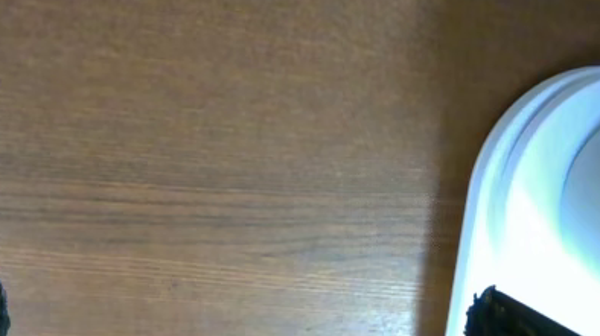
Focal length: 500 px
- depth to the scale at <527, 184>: 262 mm
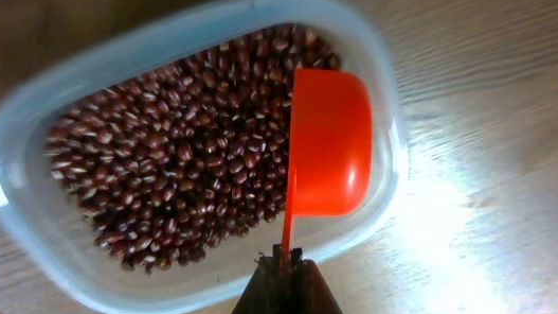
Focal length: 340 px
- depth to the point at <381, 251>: 267 mm
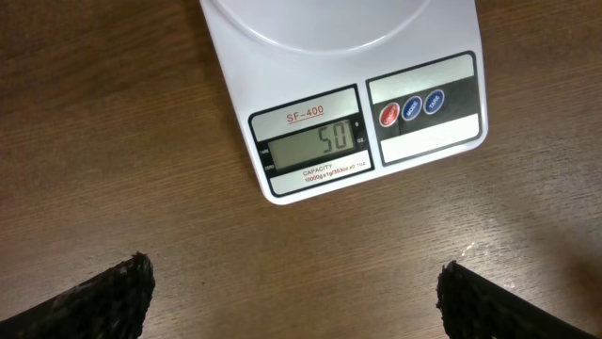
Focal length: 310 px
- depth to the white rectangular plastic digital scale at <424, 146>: 197 mm
